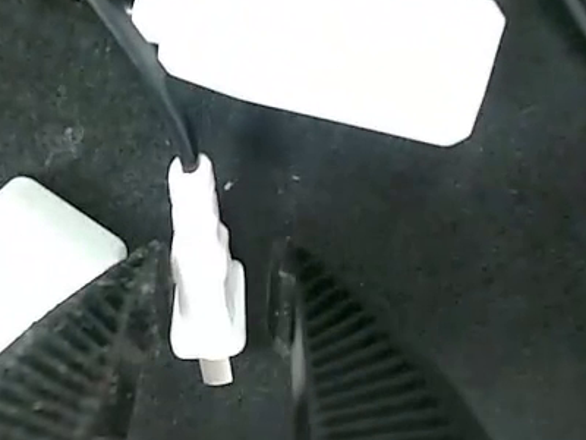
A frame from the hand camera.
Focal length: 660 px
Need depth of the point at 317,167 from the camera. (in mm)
137

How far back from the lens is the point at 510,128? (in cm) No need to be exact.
14

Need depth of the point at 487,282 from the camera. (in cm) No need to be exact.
15

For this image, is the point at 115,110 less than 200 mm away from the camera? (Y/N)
Y

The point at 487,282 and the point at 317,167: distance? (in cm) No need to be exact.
5

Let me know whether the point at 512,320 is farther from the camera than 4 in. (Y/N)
Y

